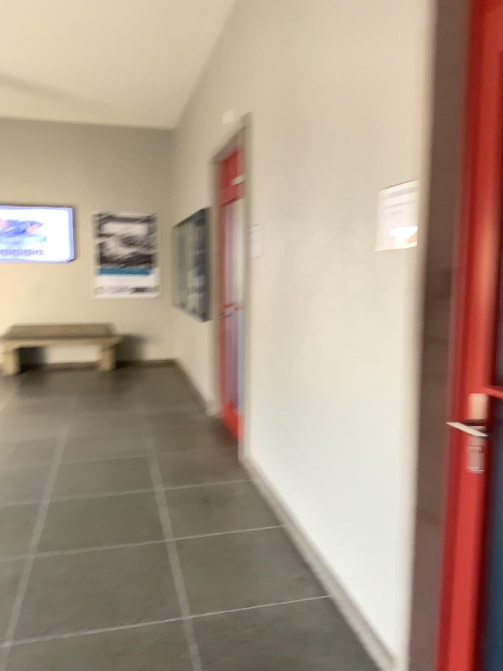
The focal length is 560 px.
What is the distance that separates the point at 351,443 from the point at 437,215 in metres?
1.06

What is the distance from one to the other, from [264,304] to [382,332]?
5.37ft

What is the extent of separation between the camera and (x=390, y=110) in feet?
6.34

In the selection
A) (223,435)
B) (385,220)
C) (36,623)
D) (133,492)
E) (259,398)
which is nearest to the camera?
(385,220)

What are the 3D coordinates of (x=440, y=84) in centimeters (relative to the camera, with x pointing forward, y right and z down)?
(161, 54, -72)

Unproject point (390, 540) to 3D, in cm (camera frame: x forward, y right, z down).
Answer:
(199, 49, 74)

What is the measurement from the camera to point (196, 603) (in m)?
2.37

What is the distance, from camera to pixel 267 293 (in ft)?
11.6

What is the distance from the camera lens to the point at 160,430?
4738mm

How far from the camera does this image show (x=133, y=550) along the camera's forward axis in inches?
110

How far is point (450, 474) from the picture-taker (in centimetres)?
172

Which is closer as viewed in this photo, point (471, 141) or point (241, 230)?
point (471, 141)

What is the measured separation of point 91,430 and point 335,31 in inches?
141

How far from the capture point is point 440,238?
1.65 metres

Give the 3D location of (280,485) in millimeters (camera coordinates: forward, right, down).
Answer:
(3248, 162, 883)

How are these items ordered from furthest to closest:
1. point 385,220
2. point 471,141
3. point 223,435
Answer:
point 223,435 → point 385,220 → point 471,141

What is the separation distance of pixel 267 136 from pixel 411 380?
2.22 metres

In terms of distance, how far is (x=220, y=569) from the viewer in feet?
8.62

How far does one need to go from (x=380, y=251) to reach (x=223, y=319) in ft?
9.84

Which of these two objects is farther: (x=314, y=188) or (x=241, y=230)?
(x=241, y=230)

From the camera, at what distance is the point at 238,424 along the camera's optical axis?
4.53 metres

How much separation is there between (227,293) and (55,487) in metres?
2.11

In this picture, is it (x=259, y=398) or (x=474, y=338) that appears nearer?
(x=474, y=338)
